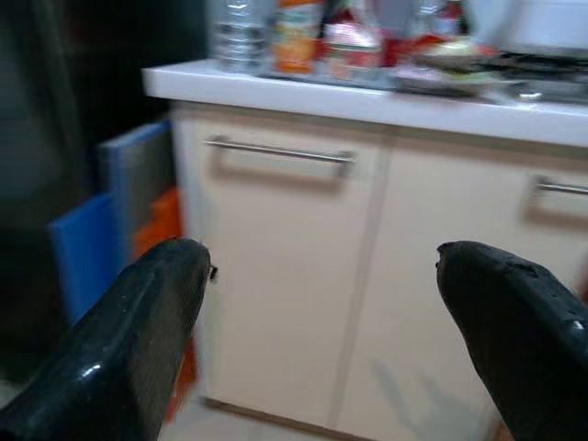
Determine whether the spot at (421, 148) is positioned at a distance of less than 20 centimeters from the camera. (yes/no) no
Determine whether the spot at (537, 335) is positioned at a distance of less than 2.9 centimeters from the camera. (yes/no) no
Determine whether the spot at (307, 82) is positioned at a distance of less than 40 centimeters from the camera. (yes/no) no
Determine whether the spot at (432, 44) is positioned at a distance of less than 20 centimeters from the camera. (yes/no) no
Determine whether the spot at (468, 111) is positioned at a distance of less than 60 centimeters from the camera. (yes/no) yes
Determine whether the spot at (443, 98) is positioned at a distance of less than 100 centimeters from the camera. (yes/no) yes
